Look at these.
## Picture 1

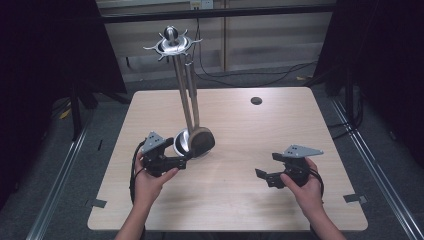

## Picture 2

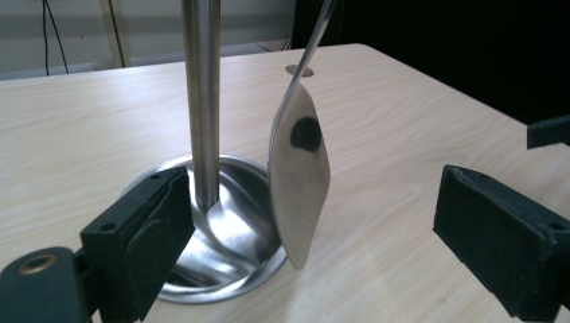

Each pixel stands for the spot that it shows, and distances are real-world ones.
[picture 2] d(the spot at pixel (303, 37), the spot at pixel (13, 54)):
113.1 centimeters
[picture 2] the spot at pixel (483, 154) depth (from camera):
37.9 centimeters
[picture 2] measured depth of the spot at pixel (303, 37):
139.2 centimeters
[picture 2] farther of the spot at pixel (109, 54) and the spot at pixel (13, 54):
the spot at pixel (109, 54)
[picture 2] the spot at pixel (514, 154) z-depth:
39.1 centimeters
